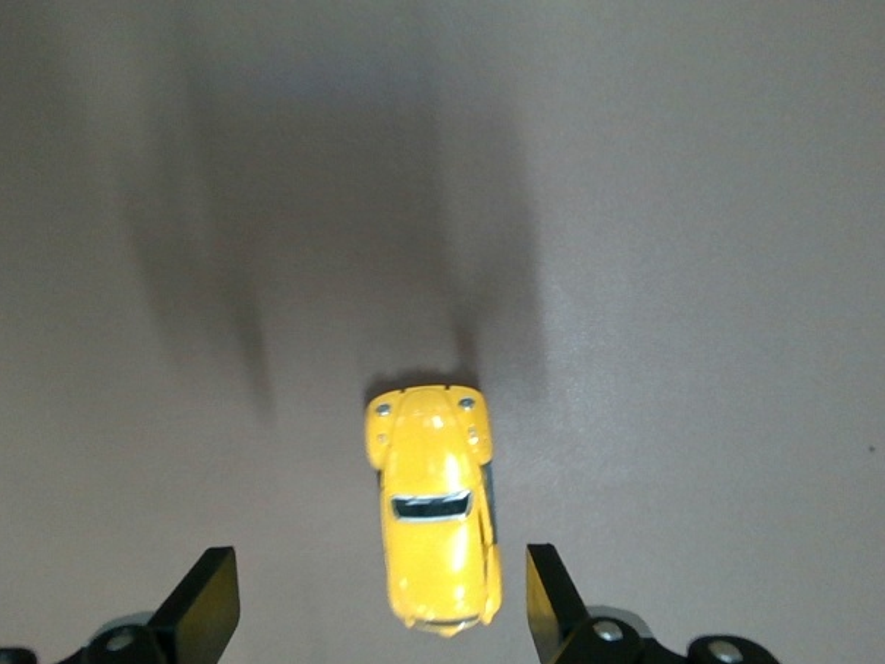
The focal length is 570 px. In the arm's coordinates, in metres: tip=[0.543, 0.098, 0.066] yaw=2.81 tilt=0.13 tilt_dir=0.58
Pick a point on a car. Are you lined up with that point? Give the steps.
Car: pixel (436, 505)
Going straight down, the gripper lands at: (393, 517)
Offset right in the image ≈ 0.015 m
Offset up in the image ≈ 0.005 m
Image right, in the arm's axes = (cos(yaw), sin(yaw)) = (cos(2.81), sin(2.81)) = (-0.946, 0.326)
Image up, in the arm's axes = (-sin(yaw), cos(yaw)) = (-0.326, -0.946)
Move = offset right × image right + offset up × image up = 0.015 × (-0.946, 0.326) + 0.005 × (-0.326, -0.946) = (-0.016, 0.000) m
New position = tip + move = (0.543, 0.098) + (-0.016, 0.000) = (0.527, 0.098) m
Distance to move = √((-0.016)² + 0.000²) = 0.016 m
Lined up (within 0.02 m)? 0.016 < 0.02, so yes
